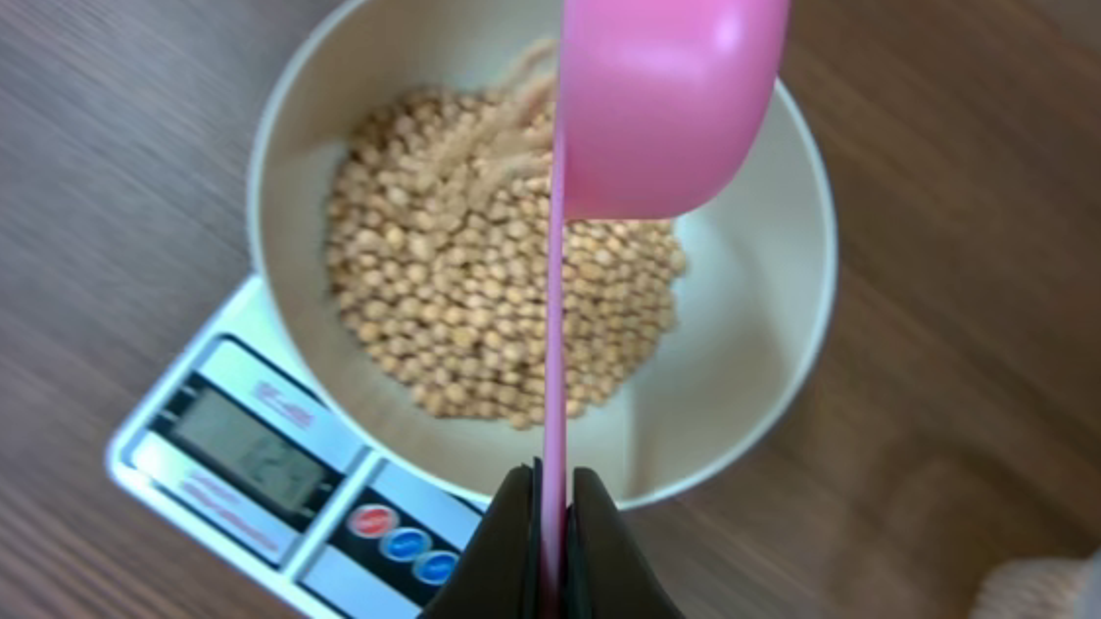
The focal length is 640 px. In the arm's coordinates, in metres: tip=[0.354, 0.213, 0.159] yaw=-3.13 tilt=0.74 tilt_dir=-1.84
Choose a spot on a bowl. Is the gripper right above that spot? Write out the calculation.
Bowl: at (439, 22)
Going straight down, the gripper lands at: (481, 475)
Error right in the image ≈ -0.018 m
Error up in the image ≈ 0.140 m
Image right, in the arm's axes = (cos(yaw), sin(yaw)) = (cos(-3.13), sin(-3.13)) = (-1.000, -0.012)
Image up, in the arm's axes = (-sin(yaw), cos(yaw)) = (0.012, -1.000)
Move = error right · image right + error up · image up = -0.018 · (-1.000, -0.012) + 0.140 · (0.012, -1.000) = (0.020, -0.140) m
New position = tip + move = (0.354, 0.213) + (0.020, -0.140) = (0.374, 0.073) m
Length of the move = √(0.020² + (-0.140)²) = 0.141 m
Lined up (within 0.02 m)? 0.141 ≥ 0.02, so no
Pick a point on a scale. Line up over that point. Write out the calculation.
Scale: at (236, 455)
Going straight down, the gripper lands at: (481, 475)
Error right in the image ≈ -0.077 m
Error up in the image ≈ 0.003 m
Image right, in the arm's axes = (cos(yaw), sin(yaw)) = (cos(-3.13), sin(-3.13)) = (-1.000, -0.012)
Image up, in the arm's axes = (-sin(yaw), cos(yaw)) = (0.012, -1.000)
Move = error right · image right + error up · image up = -0.077 · (-1.000, -0.012) + 0.003 · (0.012, -1.000) = (0.077, -0.002) m
New position = tip + move = (0.354, 0.213) + (0.077, -0.002) = (0.431, 0.211) m
Length of the move = √(0.077² + (-0.002)²) = 0.077 m
Lined up already (within 0.02 m)? 0.077 ≥ 0.02, so no
